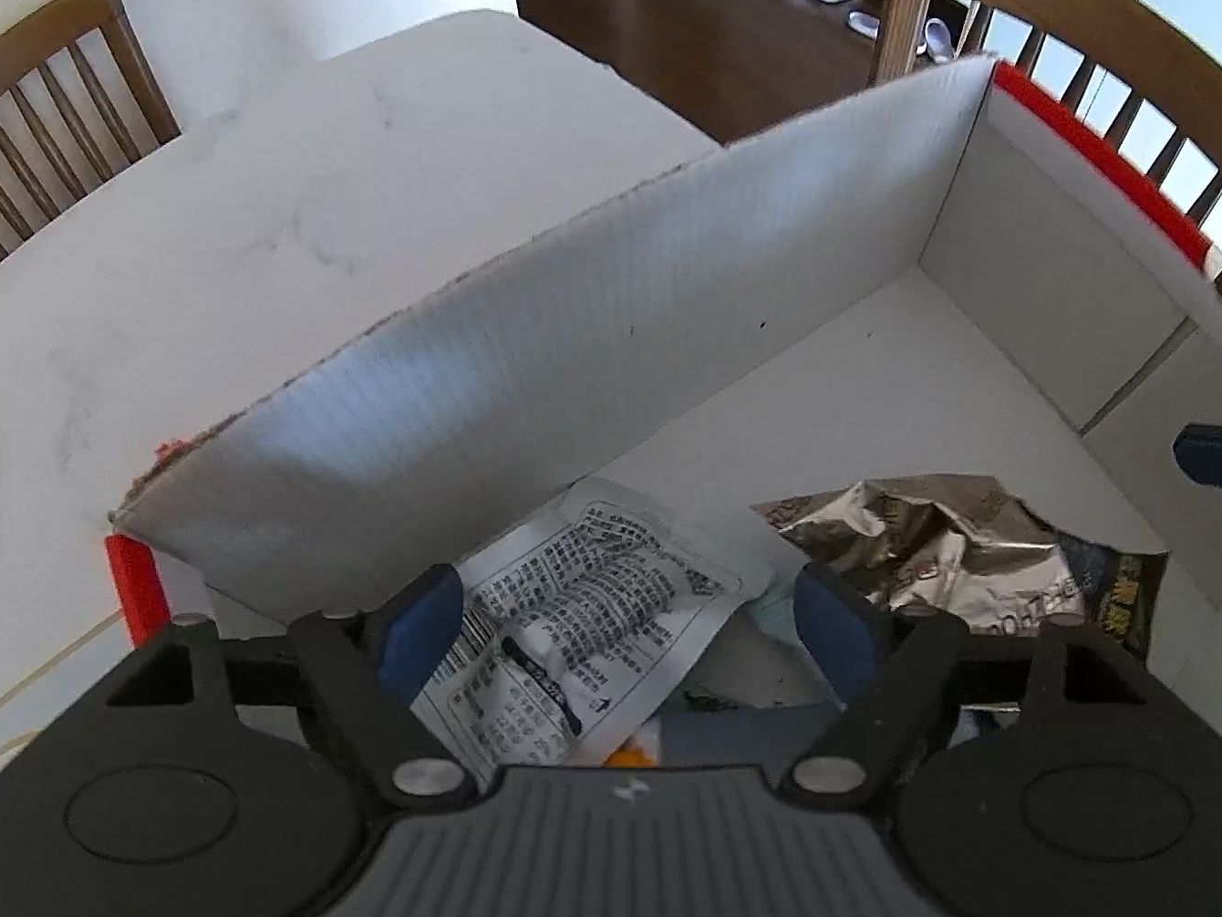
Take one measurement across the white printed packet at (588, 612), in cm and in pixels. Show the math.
True span ≈ 6.2 cm
Endpoints: (514, 529), (664, 699)
Apparent span = √((664 - 514)² + (699 - 529)²) = 227 px
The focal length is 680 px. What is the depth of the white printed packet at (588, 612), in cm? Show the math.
Depth = focal length × true span / apparent span = 680 × 6.2 / 227 = 18.6 cm
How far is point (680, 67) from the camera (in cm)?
158.8
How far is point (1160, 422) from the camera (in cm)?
18.5
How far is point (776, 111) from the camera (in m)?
1.491
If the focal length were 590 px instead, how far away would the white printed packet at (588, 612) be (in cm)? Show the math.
Depth = focal length × true span / apparent span = 590 × 6.2 / 227 = 16.1 cm
